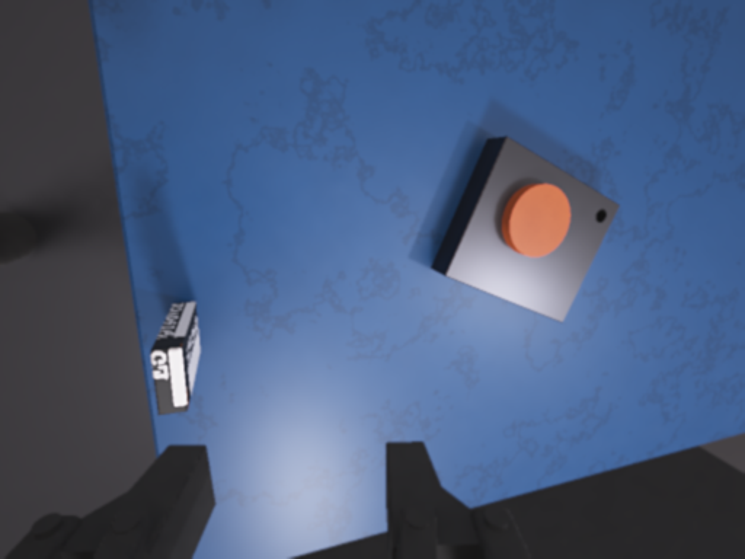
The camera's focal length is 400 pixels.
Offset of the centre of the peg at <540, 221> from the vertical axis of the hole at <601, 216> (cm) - 5.2 centimeters
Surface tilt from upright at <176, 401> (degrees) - 88 degrees
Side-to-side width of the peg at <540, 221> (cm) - 4.2 centimeters
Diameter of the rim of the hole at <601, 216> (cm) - 0.9 centimeters
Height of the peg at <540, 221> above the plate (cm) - 0.7 centimeters
